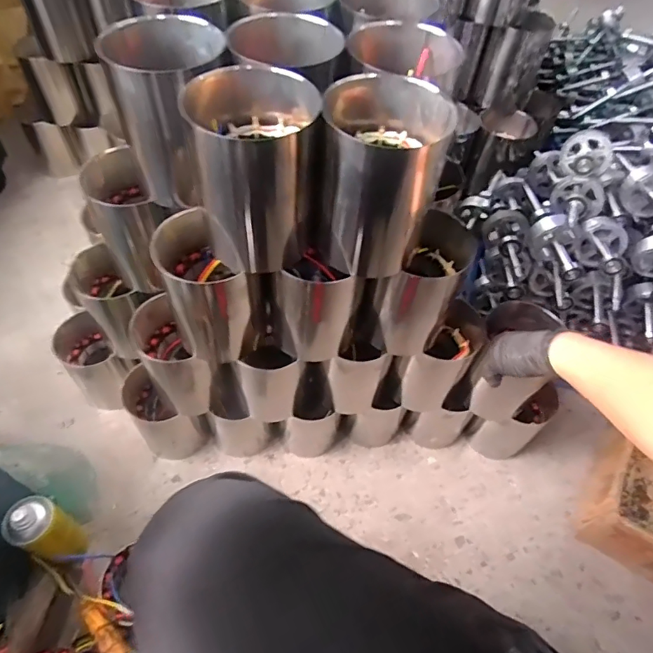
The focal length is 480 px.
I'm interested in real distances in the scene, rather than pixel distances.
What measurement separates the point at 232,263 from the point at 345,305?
15.2 cm

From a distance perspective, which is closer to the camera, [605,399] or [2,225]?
[605,399]

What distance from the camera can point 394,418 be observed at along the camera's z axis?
0.88 metres

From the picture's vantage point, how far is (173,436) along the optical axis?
0.82 metres

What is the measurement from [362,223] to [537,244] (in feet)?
1.34

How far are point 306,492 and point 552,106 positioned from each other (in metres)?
1.01

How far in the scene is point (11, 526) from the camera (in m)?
0.64

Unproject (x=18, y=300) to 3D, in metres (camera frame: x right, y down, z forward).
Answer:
(-0.716, -0.061, 1.124)

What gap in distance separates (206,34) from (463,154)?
2.280 ft

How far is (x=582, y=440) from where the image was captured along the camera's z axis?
971 mm

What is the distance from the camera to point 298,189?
0.48 m

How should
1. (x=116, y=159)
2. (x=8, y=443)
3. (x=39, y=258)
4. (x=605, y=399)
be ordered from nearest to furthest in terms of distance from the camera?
(x=605, y=399) → (x=116, y=159) → (x=8, y=443) → (x=39, y=258)

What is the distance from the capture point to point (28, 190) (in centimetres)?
125.3

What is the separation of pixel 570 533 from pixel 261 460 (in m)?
0.56

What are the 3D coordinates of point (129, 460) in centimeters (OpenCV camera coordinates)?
(-35.1, 23.9, 86.2)

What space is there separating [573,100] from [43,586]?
1.54 metres

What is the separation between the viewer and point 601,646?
0.74 meters

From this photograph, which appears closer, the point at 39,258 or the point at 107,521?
the point at 107,521

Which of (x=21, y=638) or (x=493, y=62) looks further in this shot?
(x=493, y=62)

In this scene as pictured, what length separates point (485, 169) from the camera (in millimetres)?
1065

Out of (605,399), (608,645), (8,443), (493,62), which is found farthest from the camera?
(493,62)

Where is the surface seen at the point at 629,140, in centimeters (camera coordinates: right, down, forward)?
(69.2, -42.6, 110.5)

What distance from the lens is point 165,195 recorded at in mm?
569
